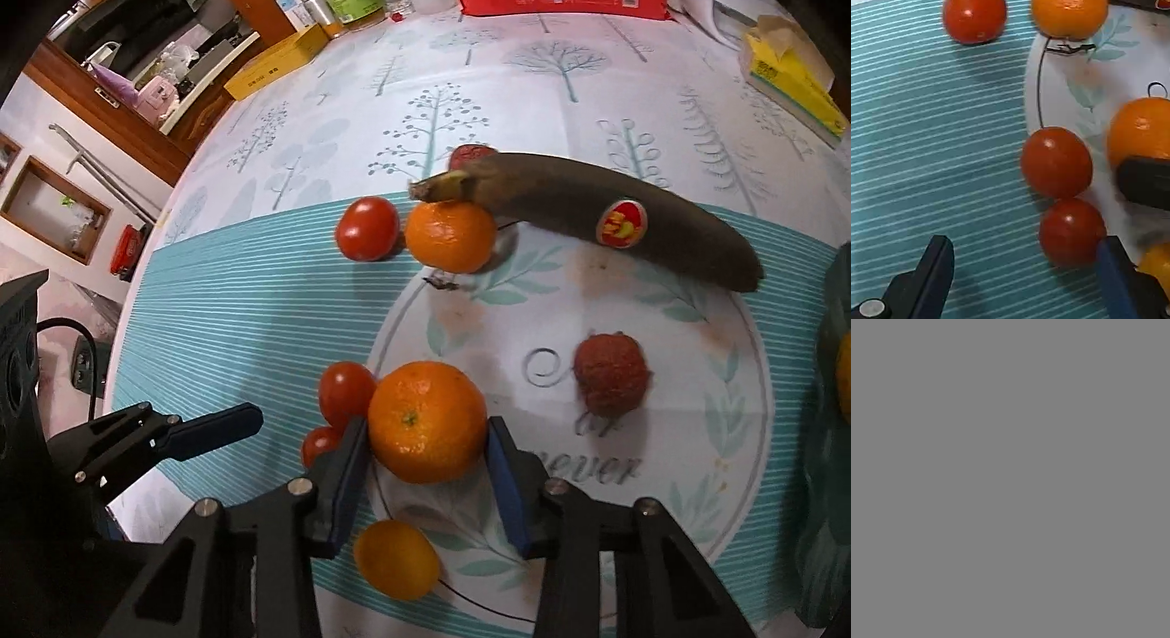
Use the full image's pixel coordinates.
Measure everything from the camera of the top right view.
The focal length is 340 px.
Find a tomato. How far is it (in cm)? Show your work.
Pixel: (1070, 231)
Edges: (1068, 199), (1076, 266)
Span in the image = √((1076 - 1068)² + (266 - 199)²) = 67 px
Actual span ≈ 2.6 cm
Distance = focal length × actual span / span in the image = 340 × 2.6 / 67 = 13.2 cm
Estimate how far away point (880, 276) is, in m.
0.125
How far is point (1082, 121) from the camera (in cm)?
16.3
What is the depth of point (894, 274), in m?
0.127
